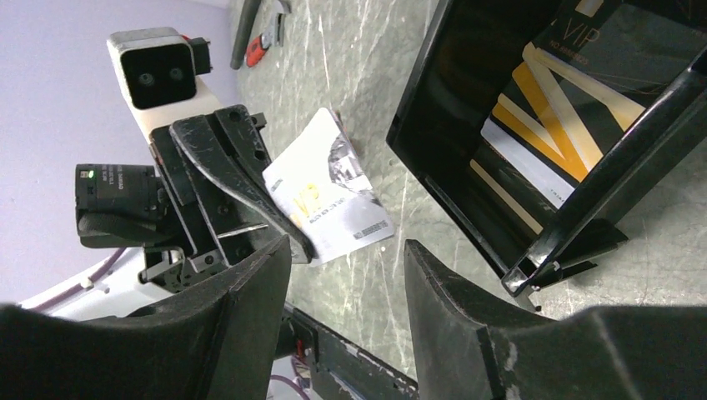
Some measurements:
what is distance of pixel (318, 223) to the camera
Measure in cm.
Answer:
17.3 cm
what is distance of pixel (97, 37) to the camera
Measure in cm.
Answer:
78.5 cm
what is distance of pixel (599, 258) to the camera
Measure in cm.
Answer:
20.0 cm
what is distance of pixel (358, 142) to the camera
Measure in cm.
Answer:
41.4 cm
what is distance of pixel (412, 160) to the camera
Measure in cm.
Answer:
24.1 cm
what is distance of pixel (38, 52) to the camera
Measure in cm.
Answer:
73.2 cm
